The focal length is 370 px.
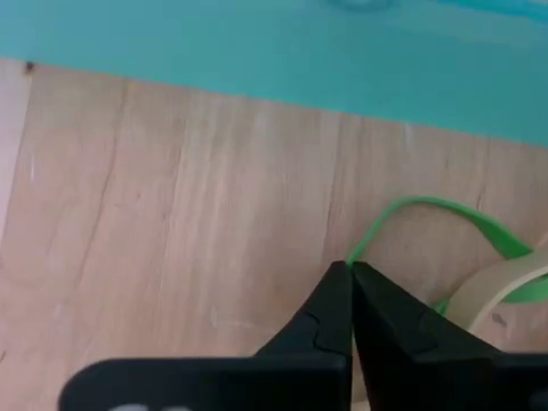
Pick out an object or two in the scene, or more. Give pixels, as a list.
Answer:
- thin green band (500, 238)

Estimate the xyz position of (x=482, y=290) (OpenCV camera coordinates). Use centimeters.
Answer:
(5.7, 2.3, 9.5)

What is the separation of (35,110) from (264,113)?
0.064 m

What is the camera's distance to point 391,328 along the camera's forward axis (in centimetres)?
6.5

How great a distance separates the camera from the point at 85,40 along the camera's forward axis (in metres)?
0.111

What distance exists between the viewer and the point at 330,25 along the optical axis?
0.108 metres

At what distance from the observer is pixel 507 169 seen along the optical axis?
0.104 m

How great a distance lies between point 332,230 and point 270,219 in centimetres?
1.8

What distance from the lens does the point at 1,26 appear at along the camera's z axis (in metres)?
0.112

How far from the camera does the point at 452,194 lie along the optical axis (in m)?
0.104

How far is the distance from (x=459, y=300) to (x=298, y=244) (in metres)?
0.048

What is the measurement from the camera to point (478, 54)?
4.15 inches

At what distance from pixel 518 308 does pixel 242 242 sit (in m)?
0.083

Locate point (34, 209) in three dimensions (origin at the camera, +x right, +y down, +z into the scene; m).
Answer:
(-0.066, 0.001, 0.110)

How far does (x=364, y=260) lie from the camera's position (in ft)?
0.344
